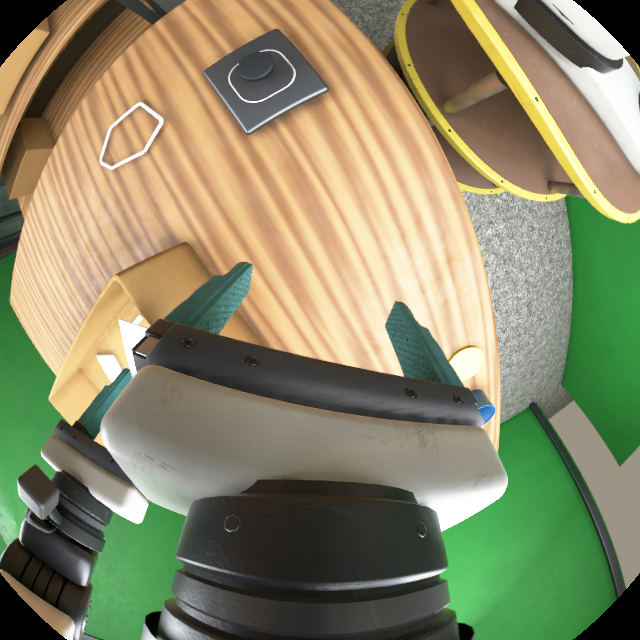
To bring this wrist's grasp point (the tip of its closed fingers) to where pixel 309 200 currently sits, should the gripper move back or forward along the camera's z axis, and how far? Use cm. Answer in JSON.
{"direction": "forward", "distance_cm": 15.2}

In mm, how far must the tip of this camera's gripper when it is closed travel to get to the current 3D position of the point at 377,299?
247

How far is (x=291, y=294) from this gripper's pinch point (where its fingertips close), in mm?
232

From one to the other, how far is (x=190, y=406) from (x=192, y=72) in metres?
0.496

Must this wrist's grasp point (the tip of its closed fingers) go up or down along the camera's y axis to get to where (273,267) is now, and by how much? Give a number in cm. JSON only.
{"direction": "up", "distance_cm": 6.7}

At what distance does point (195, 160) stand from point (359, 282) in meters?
0.341

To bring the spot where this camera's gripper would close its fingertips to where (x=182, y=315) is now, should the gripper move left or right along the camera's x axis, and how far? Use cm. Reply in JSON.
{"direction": "left", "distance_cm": 6.0}

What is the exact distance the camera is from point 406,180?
0.316 meters

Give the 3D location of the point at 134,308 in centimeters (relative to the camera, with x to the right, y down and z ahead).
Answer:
(-39.6, -2.5, 42.1)

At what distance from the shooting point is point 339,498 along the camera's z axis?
3.3 centimetres

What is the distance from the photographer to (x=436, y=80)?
25.2cm

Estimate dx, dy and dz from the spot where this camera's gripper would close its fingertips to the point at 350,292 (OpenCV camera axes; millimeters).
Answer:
(49, -27, 221)

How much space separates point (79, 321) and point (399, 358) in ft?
2.549

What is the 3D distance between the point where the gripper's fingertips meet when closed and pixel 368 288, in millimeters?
234

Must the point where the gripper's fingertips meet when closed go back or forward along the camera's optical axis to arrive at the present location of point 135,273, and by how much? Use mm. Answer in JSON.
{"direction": "forward", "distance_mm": 49}

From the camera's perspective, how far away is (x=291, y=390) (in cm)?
6.2

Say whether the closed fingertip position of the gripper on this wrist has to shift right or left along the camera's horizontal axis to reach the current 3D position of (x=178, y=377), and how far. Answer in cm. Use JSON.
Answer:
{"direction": "left", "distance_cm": 3.7}

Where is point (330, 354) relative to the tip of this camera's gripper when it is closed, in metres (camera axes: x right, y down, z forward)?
(0.018, 0.084, 0.282)

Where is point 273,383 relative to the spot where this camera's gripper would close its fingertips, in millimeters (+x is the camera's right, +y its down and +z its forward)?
(-14, 35, -122)

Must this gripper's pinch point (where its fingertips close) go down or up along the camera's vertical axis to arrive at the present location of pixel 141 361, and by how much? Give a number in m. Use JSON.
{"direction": "down", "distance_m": 0.033}
